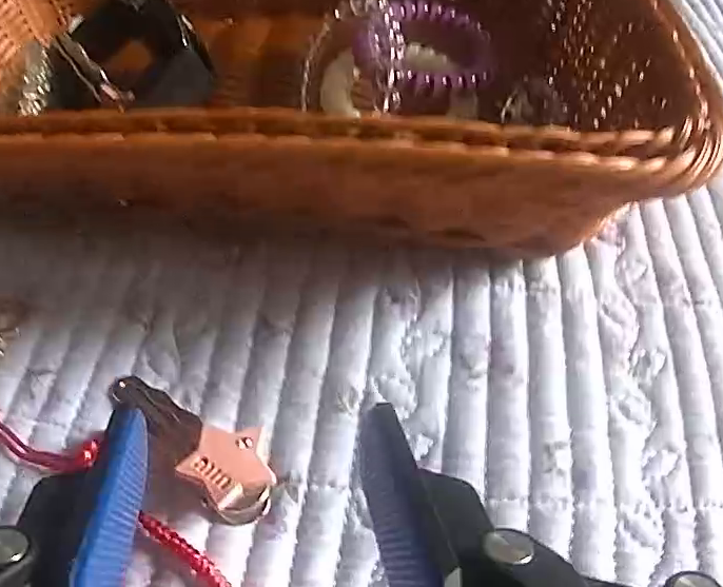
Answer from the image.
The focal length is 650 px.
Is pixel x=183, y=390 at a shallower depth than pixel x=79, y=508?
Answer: nope
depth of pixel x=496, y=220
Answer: Depth: 17.1 centimeters.
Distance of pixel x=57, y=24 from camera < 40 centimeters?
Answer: yep
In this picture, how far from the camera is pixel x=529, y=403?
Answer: That's 16.7 centimeters.
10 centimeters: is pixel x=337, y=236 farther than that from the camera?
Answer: yep
